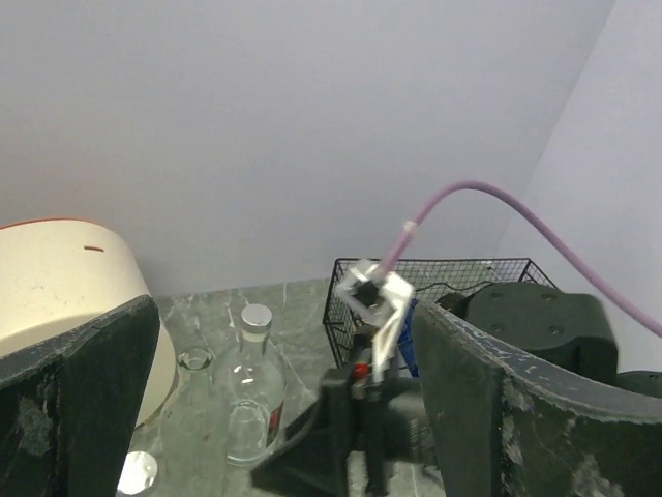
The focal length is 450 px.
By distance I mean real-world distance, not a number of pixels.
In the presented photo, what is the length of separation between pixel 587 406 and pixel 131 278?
51.6cm

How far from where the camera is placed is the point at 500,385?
0.291 feet

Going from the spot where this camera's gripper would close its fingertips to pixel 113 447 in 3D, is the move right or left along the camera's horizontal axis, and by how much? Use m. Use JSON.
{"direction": "left", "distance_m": 0.039}

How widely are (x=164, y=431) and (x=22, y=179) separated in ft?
1.30

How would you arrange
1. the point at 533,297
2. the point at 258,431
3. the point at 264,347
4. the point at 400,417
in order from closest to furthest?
the point at 533,297
the point at 400,417
the point at 264,347
the point at 258,431

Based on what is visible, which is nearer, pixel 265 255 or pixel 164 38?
pixel 164 38

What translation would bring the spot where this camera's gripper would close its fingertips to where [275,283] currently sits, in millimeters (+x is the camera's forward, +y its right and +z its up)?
(723, -94, -49)

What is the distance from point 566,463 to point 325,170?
0.72m

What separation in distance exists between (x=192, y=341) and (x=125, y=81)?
402mm

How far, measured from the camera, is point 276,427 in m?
0.55

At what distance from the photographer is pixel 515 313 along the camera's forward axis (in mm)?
243

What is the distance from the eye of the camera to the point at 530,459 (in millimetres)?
77

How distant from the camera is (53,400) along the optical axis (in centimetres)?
7.9

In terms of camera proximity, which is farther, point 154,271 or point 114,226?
point 154,271

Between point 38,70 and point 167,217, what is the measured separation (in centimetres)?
26.5

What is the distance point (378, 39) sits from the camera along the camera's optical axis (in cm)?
66.9

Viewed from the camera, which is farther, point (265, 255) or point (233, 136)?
point (265, 255)

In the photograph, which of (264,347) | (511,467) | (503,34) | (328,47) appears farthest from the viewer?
(503,34)

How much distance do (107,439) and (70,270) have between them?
16.03 inches

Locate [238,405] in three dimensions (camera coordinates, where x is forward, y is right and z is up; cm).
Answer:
(49.9, -10.6, -17.8)

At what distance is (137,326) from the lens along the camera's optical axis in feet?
0.40

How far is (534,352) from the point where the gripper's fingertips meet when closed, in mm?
138

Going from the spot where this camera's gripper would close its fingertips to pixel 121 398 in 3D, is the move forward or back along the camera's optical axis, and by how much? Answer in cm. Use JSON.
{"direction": "back", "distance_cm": 3.6}

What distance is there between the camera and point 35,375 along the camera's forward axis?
7.6 centimetres

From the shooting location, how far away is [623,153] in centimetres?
79.8

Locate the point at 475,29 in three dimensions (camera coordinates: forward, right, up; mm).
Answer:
(722, 228, 348)

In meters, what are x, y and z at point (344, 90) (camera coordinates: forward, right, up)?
(0.696, 0.020, 0.245)
